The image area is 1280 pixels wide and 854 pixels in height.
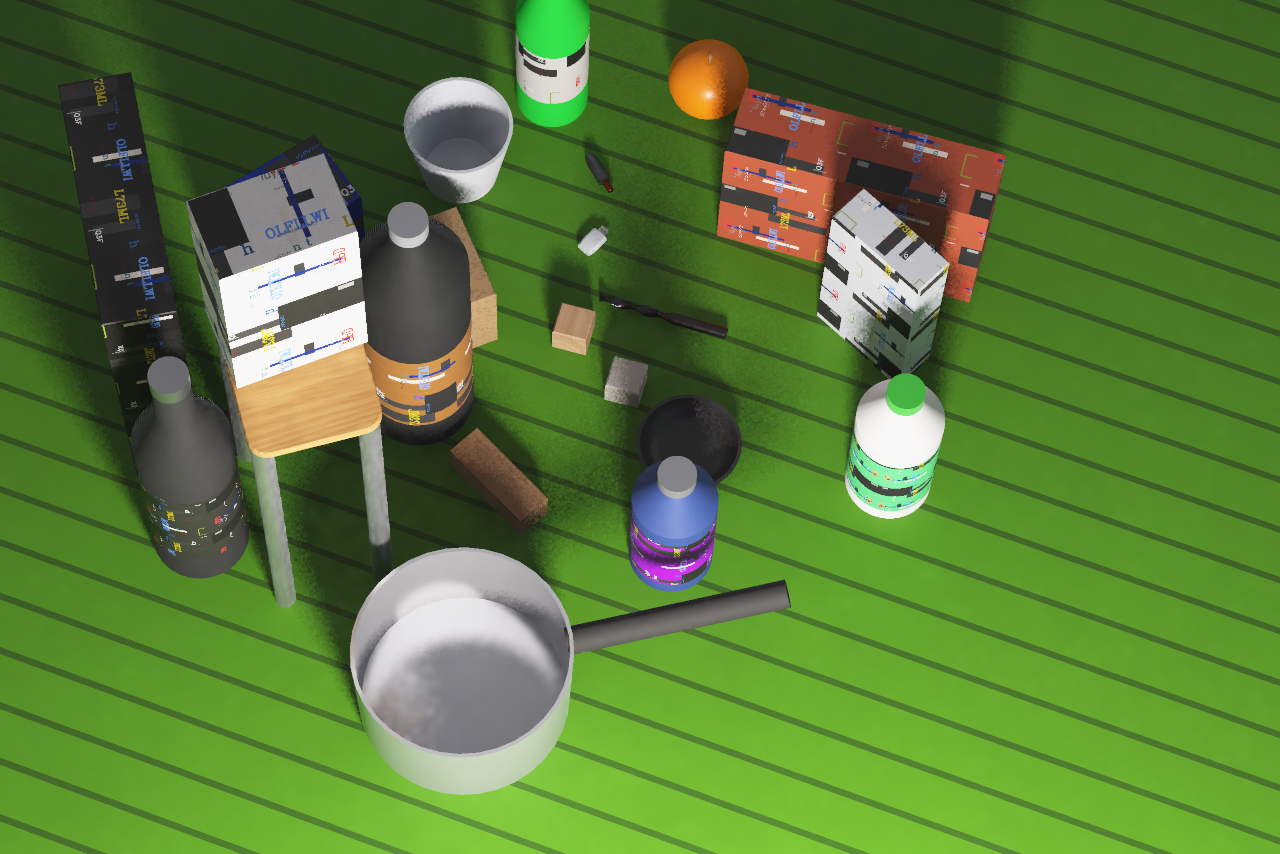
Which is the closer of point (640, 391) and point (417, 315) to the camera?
point (417, 315)

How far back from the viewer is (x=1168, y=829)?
2.974m

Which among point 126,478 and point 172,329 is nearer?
point 172,329

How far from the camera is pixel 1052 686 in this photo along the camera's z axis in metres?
3.019

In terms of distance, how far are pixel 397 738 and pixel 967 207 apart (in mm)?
613

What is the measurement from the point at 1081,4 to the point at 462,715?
0.825 meters

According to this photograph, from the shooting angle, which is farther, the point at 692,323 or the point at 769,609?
the point at 692,323

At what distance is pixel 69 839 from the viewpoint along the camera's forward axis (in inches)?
116.09

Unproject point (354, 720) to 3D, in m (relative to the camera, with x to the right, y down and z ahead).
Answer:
(-0.222, 0.228, 2.994)

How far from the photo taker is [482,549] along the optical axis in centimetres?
295.2

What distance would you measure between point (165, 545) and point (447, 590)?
0.222 meters

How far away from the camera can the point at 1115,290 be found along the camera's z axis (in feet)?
10.373

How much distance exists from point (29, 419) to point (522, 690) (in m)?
0.459

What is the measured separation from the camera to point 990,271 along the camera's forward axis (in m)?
3.166

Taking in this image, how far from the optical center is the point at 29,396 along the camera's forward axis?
10.166 ft

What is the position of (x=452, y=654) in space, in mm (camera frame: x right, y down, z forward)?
(-147, 178, 3014)

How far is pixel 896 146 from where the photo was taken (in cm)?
304.3
